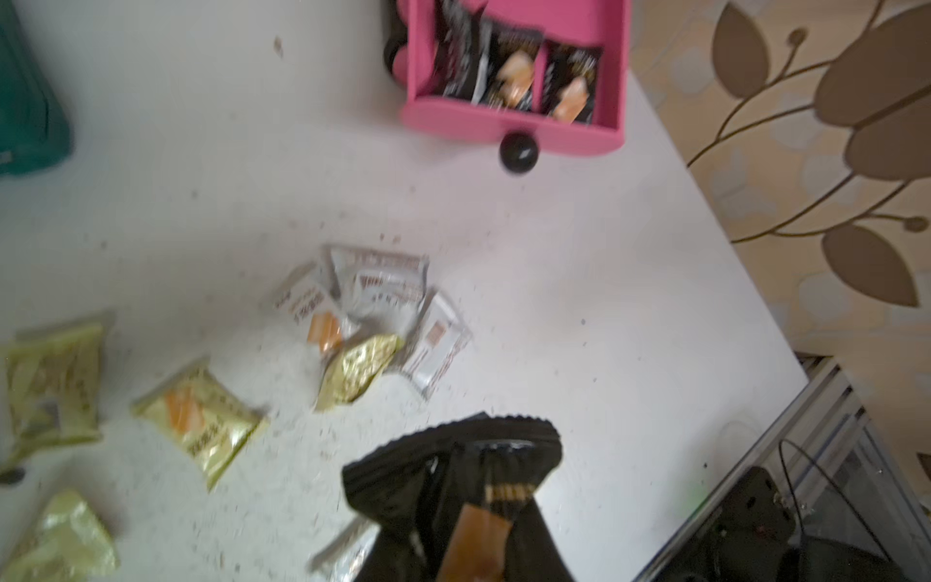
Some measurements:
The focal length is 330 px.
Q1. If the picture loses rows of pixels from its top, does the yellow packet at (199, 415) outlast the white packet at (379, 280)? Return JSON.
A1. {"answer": "yes"}

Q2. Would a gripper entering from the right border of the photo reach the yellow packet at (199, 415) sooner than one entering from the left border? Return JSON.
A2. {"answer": "no"}

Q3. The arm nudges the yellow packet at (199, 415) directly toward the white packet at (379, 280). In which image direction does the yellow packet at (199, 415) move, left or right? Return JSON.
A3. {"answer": "right"}

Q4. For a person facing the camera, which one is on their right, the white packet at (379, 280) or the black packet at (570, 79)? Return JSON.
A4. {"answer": "the white packet"}

